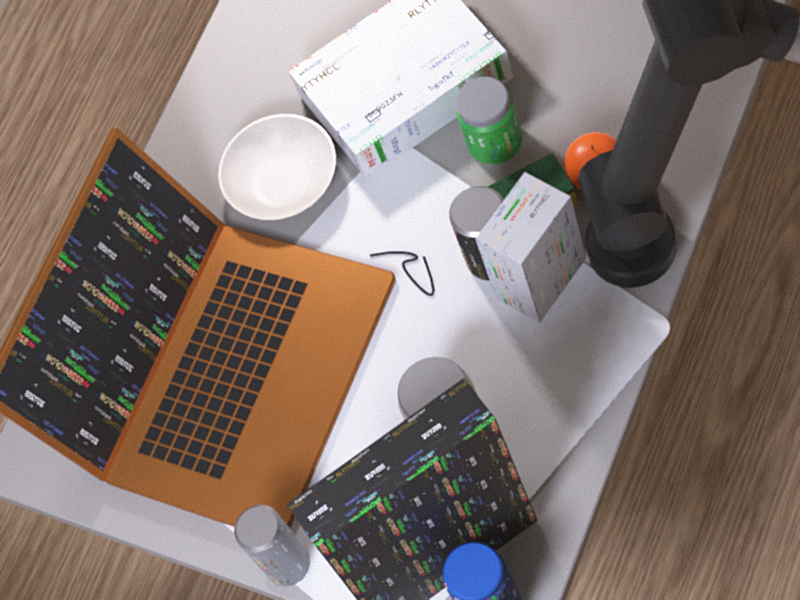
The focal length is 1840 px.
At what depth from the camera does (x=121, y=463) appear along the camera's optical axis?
7.095 ft

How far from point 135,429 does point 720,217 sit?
1187mm

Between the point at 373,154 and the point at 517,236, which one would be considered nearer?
the point at 517,236

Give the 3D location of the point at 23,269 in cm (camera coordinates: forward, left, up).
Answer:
(320.0, 65.6, 5.3)

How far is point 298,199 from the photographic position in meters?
2.283

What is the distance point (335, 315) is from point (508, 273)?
0.241m

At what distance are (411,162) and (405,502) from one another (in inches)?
23.86

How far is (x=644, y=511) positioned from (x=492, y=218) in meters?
0.894

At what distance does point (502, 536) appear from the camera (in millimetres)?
2014

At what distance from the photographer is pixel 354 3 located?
2.401 meters

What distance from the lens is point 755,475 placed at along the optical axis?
277.6 centimetres

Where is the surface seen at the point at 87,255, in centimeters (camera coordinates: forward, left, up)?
(210.6, 35.9, 5.1)

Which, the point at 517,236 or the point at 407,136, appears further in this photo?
the point at 407,136

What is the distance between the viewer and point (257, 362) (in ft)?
7.167

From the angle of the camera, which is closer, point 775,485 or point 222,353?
point 222,353

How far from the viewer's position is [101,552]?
2937 mm

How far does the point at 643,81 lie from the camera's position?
185.8 cm
